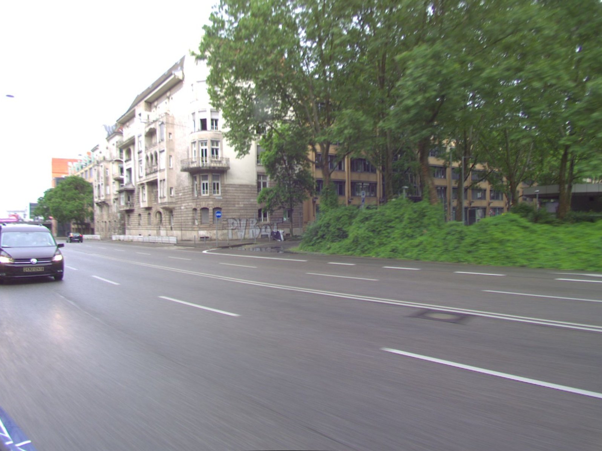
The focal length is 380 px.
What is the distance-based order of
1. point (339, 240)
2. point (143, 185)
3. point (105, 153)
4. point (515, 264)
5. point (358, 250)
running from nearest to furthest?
point (515, 264), point (358, 250), point (339, 240), point (143, 185), point (105, 153)

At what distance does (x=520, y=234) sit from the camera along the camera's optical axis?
1668cm

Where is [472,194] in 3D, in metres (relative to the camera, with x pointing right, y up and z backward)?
(30.30, 5.39, -67.49)

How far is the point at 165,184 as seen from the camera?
44.0 meters

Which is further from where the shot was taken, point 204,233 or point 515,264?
point 204,233

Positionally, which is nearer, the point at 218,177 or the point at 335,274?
the point at 335,274

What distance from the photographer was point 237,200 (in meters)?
41.3

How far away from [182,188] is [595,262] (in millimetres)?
38003

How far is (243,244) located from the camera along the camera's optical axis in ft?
120

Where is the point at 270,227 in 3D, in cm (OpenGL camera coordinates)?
(-362, -21, -4370)

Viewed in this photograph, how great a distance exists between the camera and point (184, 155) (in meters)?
42.2

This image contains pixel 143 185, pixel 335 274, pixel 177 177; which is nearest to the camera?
pixel 335 274

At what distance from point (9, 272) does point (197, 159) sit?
28.7 metres

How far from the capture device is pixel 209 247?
32.7 m

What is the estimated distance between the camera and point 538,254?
15867 millimetres

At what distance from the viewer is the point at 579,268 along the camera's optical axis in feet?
47.9

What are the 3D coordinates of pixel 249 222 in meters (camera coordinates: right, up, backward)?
(-5.83, 0.29, -42.13)

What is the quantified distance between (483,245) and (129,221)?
54.1 meters

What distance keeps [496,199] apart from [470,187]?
1981 cm

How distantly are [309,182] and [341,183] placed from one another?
34.0 ft

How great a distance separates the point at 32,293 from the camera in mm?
9276

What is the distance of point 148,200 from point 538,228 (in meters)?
45.7
